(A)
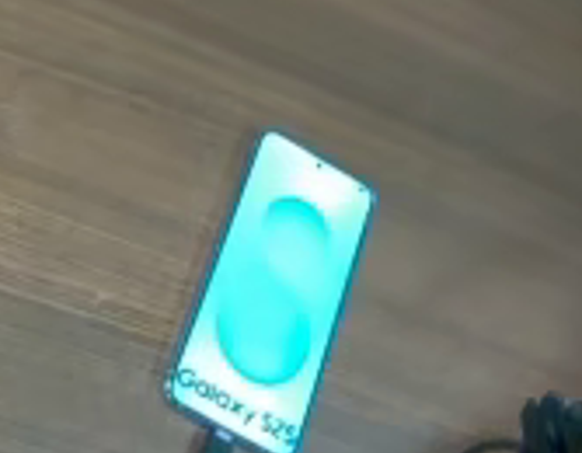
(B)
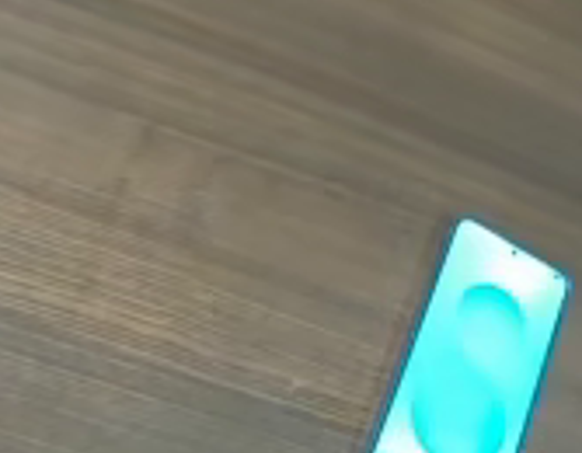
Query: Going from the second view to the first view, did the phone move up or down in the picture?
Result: up
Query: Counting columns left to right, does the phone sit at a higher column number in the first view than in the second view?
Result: no
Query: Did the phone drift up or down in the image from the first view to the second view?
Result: down
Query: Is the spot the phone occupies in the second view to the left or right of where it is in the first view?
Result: right
